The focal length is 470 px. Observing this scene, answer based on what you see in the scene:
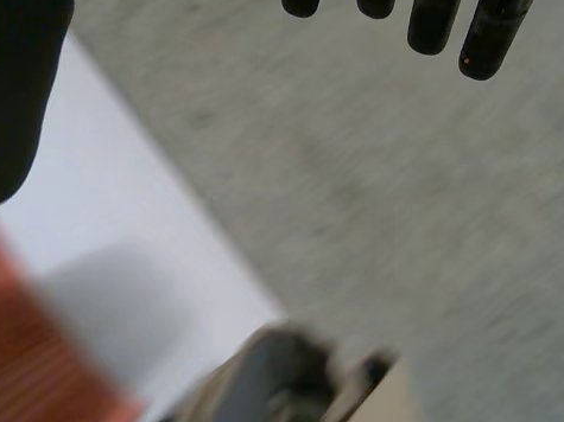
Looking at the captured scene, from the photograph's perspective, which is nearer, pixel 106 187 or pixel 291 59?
pixel 106 187

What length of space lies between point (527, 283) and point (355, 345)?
0.709 ft

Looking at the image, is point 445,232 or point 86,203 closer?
point 86,203

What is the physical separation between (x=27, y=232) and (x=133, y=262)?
0.098 metres

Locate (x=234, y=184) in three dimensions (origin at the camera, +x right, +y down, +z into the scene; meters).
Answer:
(-0.060, -0.034, 0.591)

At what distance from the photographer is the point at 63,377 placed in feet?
0.907

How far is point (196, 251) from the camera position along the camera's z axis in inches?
20.20

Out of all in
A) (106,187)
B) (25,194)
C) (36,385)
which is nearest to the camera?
(36,385)

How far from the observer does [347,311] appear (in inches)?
23.26

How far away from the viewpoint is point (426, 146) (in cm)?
53.8

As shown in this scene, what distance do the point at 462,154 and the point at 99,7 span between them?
488 mm

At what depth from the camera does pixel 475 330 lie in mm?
564

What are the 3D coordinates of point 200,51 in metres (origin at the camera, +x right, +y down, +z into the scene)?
(-0.102, -0.199, 0.570)

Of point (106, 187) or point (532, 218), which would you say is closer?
point (106, 187)

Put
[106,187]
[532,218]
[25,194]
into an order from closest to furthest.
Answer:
[25,194]
[106,187]
[532,218]

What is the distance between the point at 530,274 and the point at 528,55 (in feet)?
0.815

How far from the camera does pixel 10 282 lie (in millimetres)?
284

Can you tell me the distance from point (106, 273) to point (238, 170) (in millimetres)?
257

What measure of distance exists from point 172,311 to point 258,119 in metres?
0.265

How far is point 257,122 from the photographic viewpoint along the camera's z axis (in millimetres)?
572

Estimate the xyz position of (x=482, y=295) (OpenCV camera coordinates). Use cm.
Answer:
(23.6, 10.0, 55.5)

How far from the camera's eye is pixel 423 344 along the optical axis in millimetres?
579

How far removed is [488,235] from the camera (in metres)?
0.542
